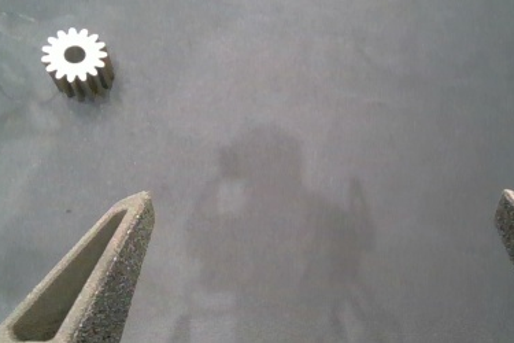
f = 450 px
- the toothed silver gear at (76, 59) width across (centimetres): 4.0
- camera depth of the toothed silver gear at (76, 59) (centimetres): 31.4
